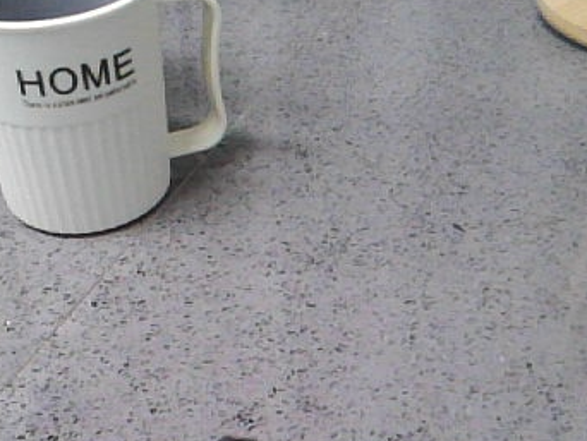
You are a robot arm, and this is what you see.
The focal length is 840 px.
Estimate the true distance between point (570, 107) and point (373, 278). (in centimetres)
16.2 centimetres
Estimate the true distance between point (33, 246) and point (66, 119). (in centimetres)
6.7 centimetres
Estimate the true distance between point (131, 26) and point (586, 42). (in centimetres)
27.1 centimetres
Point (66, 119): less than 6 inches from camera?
No
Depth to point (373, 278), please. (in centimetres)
32.6 centimetres
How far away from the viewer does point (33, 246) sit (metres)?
0.345 metres
